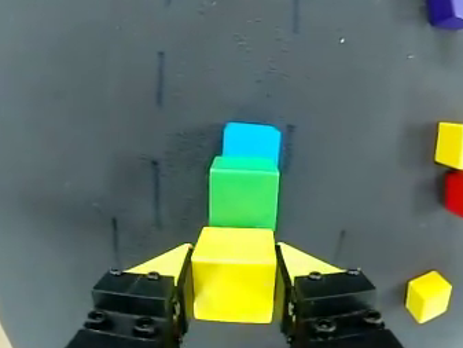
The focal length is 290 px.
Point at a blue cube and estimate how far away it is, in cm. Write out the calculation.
Position in the image: (245, 139)
Edges: (224, 136), (279, 147)
Size in pixels = √((279 − 224)² + (147 − 136)²) = 56 px
Physical size ≈ 3.0 cm
Depth = focal length × physical size / size in pixels = 290 × 3.0 / 56 = 15.5 cm
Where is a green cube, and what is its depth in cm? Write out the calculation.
Position in the image: (242, 201)
Edges: (210, 190), (278, 194)
Size in pixels = √((278 − 210)² + (194 − 190)²) = 68 px
Physical size ≈ 3.0 cm
Depth = focal length × physical size / size in pixels = 290 × 3.0 / 68 = 12.8 cm
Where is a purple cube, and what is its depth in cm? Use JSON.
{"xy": [454, 7], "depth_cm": 13.7}
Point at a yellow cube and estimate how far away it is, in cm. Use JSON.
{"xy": [234, 259], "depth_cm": 9.5}
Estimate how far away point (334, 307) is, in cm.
6.6
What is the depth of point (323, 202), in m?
0.186
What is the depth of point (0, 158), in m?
0.187
